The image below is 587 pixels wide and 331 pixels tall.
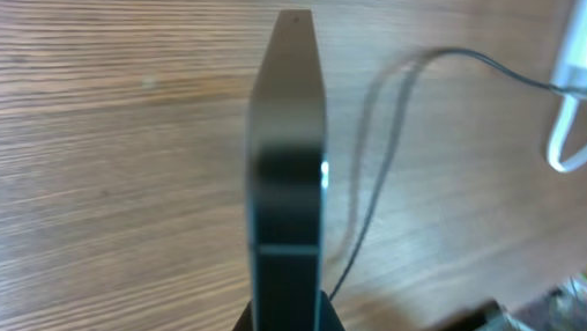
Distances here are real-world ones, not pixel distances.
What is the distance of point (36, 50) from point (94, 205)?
8.8 centimetres

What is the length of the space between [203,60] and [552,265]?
67.4cm

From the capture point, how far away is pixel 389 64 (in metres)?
0.292

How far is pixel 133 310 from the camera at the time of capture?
0.841ft

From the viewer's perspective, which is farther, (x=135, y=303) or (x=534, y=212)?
(x=534, y=212)

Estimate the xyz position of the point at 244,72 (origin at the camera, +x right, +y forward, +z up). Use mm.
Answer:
(-31, 236, 58)

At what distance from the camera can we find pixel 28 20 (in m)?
0.175

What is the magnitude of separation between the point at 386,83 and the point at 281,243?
10.58 inches

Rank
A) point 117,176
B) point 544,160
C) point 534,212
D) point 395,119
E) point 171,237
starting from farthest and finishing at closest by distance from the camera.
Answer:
point 534,212 > point 544,160 > point 395,119 > point 171,237 > point 117,176

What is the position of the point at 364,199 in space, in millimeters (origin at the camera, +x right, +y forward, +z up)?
(63, 332, -30)

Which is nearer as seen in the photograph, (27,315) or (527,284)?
(27,315)

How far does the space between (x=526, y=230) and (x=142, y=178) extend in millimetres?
520

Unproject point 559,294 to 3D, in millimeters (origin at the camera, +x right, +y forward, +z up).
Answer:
(1520, 2102, -735)

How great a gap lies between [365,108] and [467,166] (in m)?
0.165

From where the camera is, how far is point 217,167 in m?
0.250

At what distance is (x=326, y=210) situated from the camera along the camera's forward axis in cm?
31.4

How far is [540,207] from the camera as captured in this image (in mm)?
516

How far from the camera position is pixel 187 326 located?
0.935 ft

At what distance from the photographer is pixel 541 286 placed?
0.637 m

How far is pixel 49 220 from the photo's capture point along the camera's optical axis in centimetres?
20.9

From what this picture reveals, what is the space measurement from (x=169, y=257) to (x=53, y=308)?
74 millimetres

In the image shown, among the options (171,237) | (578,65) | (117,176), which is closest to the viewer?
(117,176)
